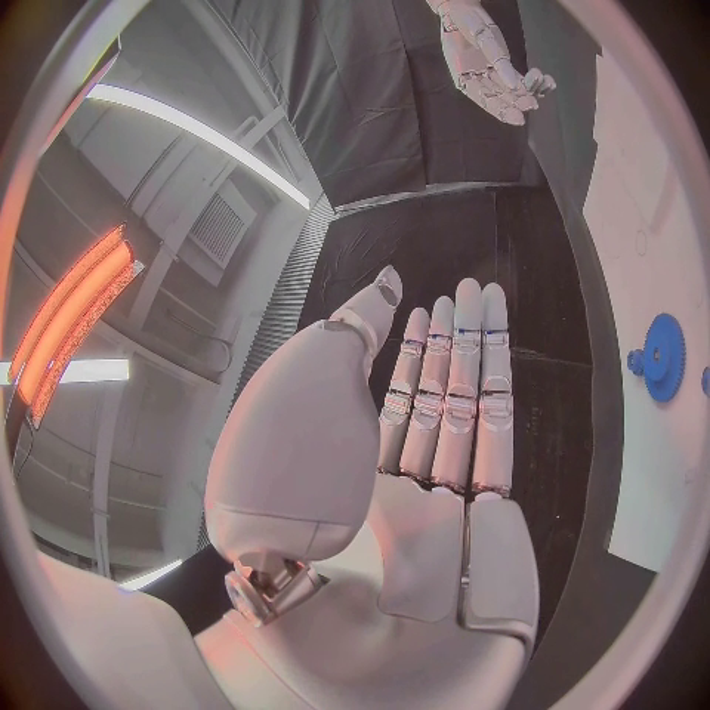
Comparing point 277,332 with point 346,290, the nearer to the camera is point 346,290.
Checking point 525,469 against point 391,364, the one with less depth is point 525,469.
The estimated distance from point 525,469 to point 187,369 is 1934 mm.
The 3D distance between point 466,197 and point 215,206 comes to 1787 mm.
